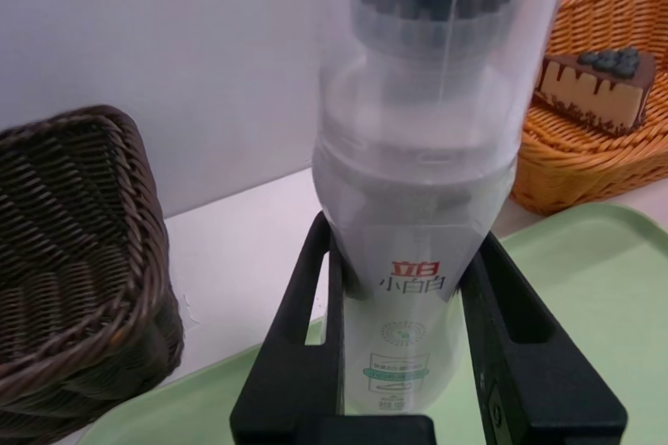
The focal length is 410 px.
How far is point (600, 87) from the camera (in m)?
0.33
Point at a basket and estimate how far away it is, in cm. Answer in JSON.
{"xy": [68, 304], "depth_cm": 28.3}
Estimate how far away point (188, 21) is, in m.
0.27
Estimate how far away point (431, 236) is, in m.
0.11
